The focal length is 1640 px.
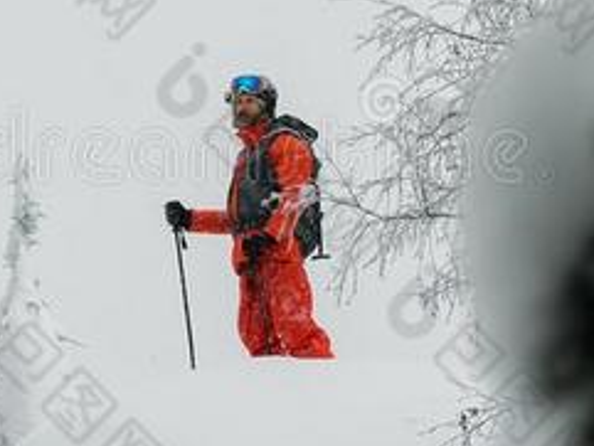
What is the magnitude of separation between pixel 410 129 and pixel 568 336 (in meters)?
5.88

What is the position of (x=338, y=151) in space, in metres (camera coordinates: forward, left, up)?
(7.06, -0.18, 0.31)

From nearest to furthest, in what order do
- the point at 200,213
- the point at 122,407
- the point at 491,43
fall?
the point at 491,43 < the point at 122,407 < the point at 200,213

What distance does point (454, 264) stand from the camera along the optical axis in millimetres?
6668

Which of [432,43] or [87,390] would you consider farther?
[87,390]

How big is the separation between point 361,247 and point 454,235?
0.45 metres

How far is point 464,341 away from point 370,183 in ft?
2.52

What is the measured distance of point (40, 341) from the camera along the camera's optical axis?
19.0 m

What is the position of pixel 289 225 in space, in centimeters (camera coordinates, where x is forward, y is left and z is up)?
(972, 4, -1)

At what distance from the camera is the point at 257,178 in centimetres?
1012

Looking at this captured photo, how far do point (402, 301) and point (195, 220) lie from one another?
396cm

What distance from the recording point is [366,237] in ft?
22.8

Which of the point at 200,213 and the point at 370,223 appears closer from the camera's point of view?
the point at 370,223

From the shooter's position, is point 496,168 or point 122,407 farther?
point 122,407

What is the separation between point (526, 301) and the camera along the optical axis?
44.1 inches

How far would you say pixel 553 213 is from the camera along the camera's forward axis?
1.10 metres

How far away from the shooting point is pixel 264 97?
10.4 metres

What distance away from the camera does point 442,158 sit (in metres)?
6.89

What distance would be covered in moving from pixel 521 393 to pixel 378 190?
221 inches

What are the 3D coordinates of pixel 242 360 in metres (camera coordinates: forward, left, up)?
(9.66, 0.32, -0.81)

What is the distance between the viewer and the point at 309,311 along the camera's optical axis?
10.7 metres

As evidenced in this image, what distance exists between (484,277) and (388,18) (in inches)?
233

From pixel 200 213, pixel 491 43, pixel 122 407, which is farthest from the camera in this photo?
pixel 200 213
